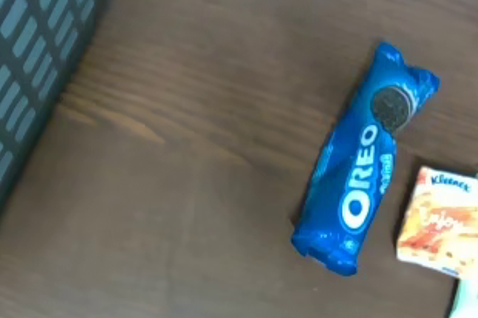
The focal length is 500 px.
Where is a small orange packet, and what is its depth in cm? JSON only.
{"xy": [443, 226], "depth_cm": 36.8}
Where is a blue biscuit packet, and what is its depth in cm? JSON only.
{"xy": [350, 178], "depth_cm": 38.0}
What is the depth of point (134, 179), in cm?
40.9
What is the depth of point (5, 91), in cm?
31.8
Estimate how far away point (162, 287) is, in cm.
38.7
